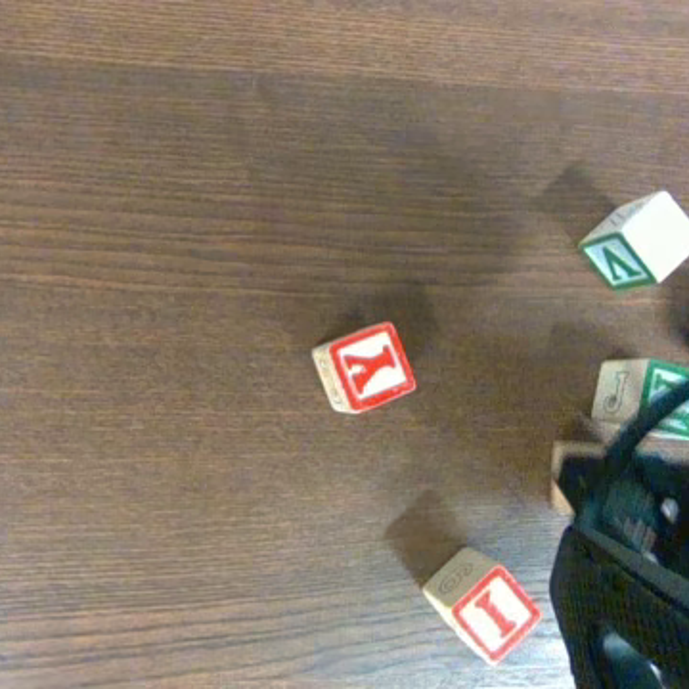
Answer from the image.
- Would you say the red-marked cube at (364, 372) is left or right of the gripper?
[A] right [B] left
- [A]
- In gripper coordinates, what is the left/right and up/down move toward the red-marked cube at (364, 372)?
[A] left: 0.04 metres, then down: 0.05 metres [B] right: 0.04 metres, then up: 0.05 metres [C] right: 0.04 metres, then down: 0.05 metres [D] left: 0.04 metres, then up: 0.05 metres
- [C]
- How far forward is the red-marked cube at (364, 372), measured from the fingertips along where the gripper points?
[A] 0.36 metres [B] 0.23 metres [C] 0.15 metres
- [C]
